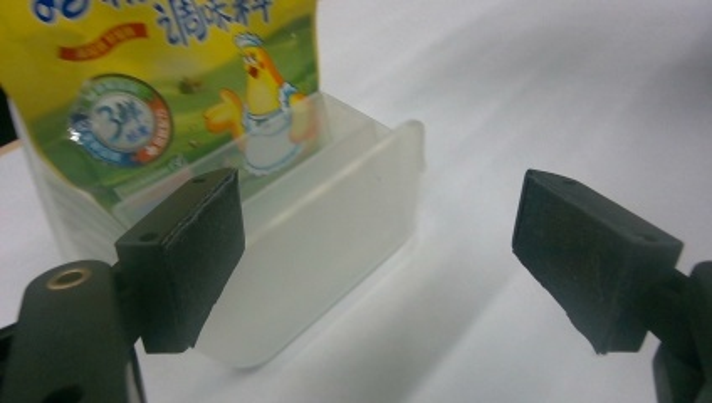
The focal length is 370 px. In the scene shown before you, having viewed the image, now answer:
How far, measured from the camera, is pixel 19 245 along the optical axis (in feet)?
0.846

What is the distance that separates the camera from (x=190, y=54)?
0.166 meters

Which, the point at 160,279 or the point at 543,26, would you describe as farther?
the point at 543,26

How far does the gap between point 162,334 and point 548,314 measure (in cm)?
16.7

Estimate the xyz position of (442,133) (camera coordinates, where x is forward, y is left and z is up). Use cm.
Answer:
(27.4, -6.5, 5.1)

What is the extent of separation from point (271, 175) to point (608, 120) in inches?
9.46

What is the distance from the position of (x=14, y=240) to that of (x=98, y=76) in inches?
7.61

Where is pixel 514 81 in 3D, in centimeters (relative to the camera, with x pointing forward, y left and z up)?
(30.6, -13.4, 10.2)

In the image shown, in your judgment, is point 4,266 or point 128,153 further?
point 4,266

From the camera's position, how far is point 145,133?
0.171 metres

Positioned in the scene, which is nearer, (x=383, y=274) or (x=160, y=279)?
(x=160, y=279)

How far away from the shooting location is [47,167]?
160mm

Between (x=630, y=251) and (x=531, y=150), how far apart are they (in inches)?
7.96

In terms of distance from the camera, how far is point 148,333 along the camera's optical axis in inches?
2.80

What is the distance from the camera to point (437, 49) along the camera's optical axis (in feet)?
1.186

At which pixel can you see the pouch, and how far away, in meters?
[170, 93], 0.169 meters

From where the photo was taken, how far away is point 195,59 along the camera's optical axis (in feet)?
0.553

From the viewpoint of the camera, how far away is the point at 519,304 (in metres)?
0.179
